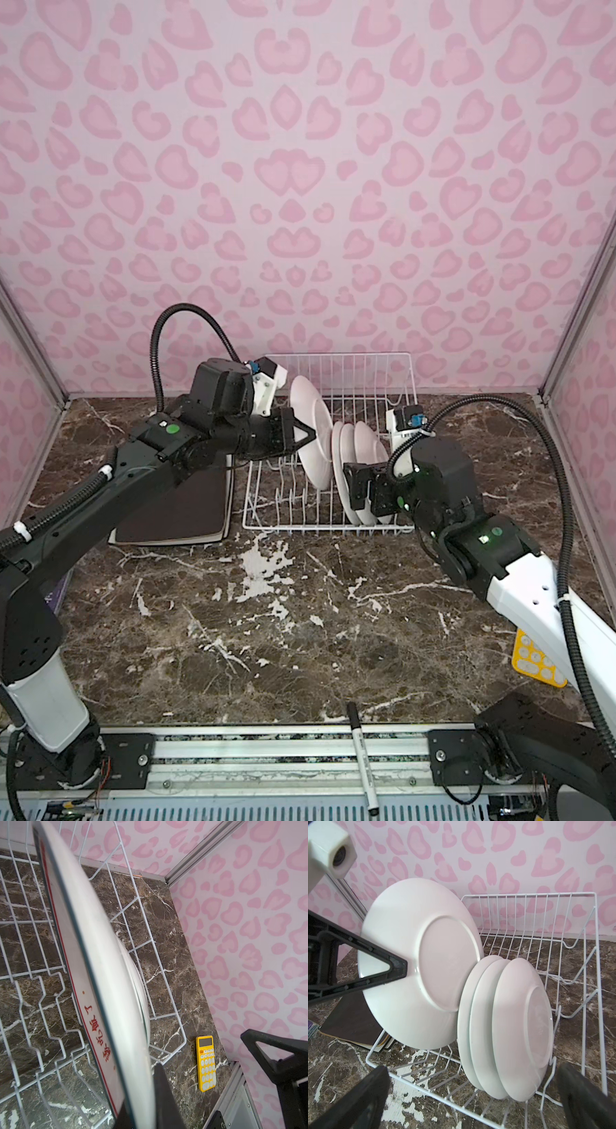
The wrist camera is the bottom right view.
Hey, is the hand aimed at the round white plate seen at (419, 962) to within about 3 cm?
No.
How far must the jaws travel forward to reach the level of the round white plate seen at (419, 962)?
About 10.1 cm.
